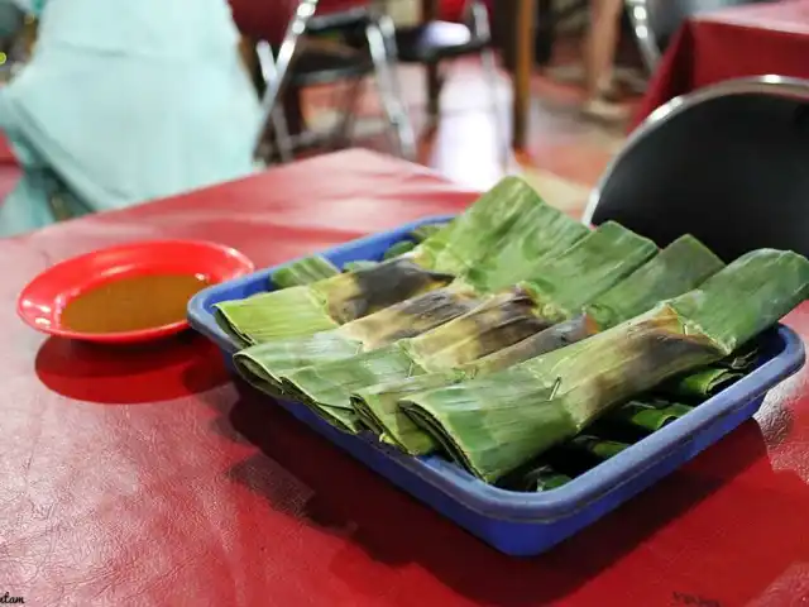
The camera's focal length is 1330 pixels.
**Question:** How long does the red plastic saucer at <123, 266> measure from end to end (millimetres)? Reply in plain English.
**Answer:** Looks like 150 mm.

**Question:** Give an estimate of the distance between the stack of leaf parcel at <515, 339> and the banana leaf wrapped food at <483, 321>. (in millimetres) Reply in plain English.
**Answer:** Roughly 19 mm.

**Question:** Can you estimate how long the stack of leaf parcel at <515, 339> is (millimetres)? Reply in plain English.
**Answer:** around 287 mm

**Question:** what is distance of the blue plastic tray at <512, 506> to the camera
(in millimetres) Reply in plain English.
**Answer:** 567 mm or so.

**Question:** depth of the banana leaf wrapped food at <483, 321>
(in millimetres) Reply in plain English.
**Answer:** Estimated at 680 mm.

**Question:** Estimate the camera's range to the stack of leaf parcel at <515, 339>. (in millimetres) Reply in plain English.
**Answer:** About 682 mm.

